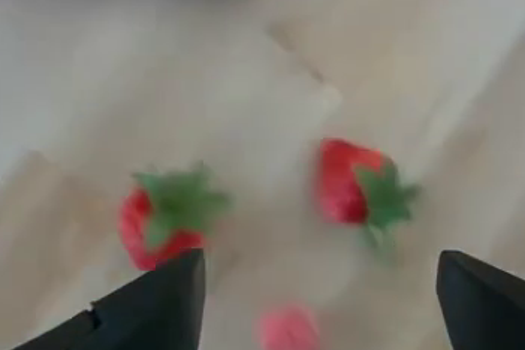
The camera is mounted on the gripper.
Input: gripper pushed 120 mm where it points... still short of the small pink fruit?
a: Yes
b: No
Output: b
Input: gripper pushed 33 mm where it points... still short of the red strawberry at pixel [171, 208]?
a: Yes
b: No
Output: a
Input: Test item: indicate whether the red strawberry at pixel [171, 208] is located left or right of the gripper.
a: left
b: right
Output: a
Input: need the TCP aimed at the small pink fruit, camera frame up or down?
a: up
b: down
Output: b
